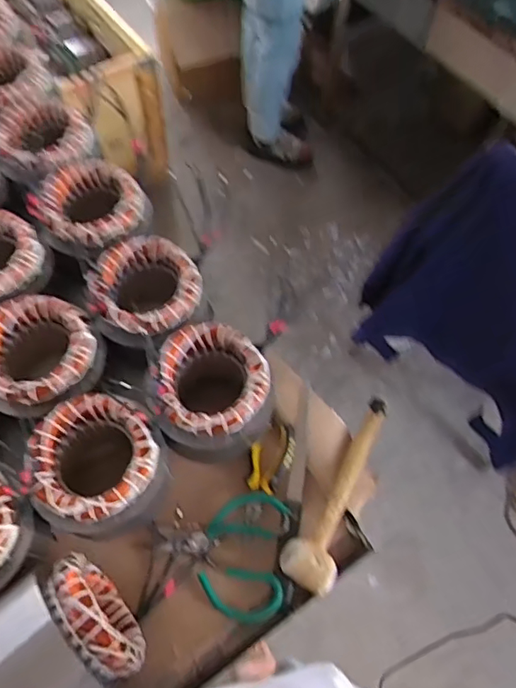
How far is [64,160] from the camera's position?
28.03 inches

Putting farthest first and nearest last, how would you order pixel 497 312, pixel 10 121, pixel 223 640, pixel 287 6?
pixel 287 6
pixel 497 312
pixel 10 121
pixel 223 640

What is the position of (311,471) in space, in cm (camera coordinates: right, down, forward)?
(7.2, 17.1, 66.2)

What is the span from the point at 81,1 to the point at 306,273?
126.7cm

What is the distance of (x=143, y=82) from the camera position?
1.652m

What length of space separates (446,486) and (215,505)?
1.427m

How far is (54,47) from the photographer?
1.865 m

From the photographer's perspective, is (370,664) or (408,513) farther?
(408,513)

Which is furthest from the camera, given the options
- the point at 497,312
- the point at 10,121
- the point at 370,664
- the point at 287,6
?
the point at 287,6

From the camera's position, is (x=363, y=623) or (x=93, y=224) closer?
(x=93, y=224)

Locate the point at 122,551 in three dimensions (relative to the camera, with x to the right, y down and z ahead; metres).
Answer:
(-0.171, 0.262, 0.627)

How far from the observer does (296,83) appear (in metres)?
2.546

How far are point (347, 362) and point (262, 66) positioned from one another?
1174 millimetres

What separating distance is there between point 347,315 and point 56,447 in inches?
64.58

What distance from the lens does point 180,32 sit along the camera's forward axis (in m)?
2.138

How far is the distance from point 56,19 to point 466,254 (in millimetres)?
1787

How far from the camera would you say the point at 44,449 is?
0.537 meters

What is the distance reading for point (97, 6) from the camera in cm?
172.5

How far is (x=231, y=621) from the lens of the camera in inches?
22.60

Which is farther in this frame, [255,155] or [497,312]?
[255,155]

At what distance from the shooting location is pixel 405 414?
196.1cm

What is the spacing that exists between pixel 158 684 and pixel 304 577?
0.202m

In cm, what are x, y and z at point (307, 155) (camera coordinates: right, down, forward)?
(24.7, -93.8, 248.1)
